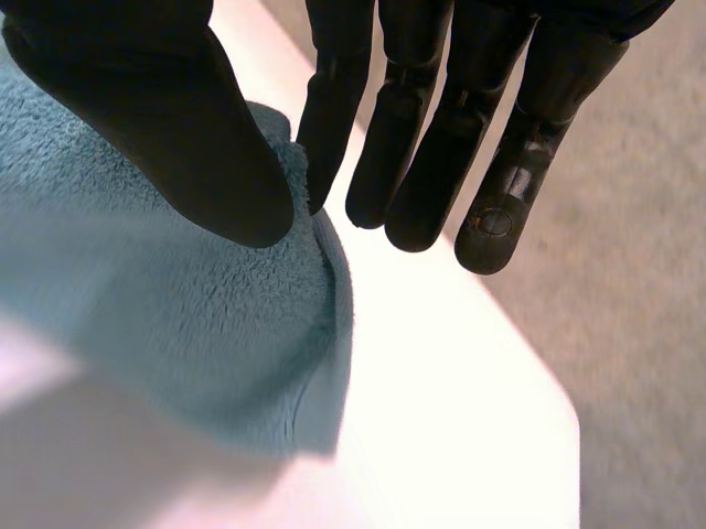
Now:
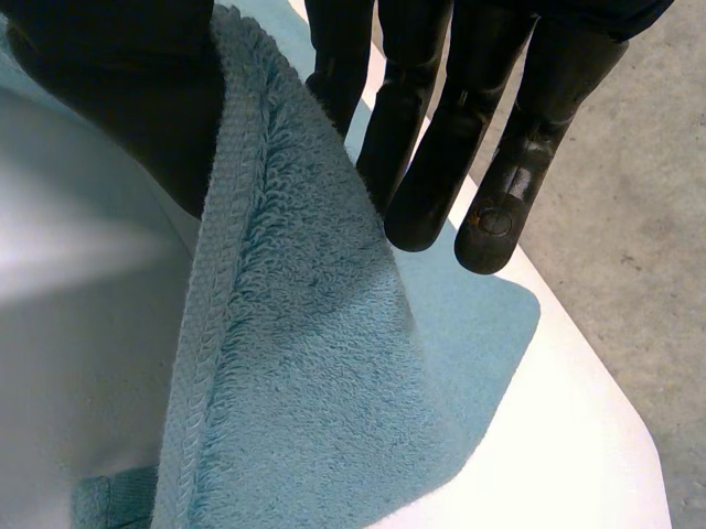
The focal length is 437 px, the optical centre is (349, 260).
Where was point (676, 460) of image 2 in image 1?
[597, 427]
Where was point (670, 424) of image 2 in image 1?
[590, 396]
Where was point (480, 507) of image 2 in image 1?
[351, 482]
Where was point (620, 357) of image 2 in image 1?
[543, 336]
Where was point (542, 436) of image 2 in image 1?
[435, 417]
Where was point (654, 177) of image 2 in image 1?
[560, 170]
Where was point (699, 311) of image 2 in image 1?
[607, 291]
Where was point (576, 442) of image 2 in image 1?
[476, 419]
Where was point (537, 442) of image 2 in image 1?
[428, 422]
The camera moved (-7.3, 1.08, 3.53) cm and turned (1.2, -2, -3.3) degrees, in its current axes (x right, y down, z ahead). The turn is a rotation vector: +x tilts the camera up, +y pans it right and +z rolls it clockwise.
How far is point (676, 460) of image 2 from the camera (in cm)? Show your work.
Same point in image 1: (597, 427)
Lens distortion: small
Corrected for the turn = (597, 427) rotated by (-1.2, 2, 3.3) degrees = (609, 456)
Shift in x = 609 - 676 = -67 px
Pixels from centre = 609 - 349 = 260 px
Depth = (focal length × move right - pixels from centre × move ahead) / shift = (437 × (-7.3) - 260 × 3.53) / (-67) = (-3190.1 - 917.8) / (-67) = -4107.9 / (-67) = 61.3 cm
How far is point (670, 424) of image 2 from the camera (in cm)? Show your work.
Same point in image 1: (590, 396)
Lens distortion: small
Corrected for the turn = (590, 396) rotated by (-1.2, 2, 3.3) degrees = (603, 423)
Shift in x = 603 - 670 = -67 px
Pixels from centre = 603 - 349 = 254 px
Depth = (focal length × move right - pixels from centre × move ahead) / shift = (437 × (-7.3) - 254 × 3.53) / (-67) = (-3190.1 - 896.62) / (-67) = -4086.72 / (-67) = 61.0 cm
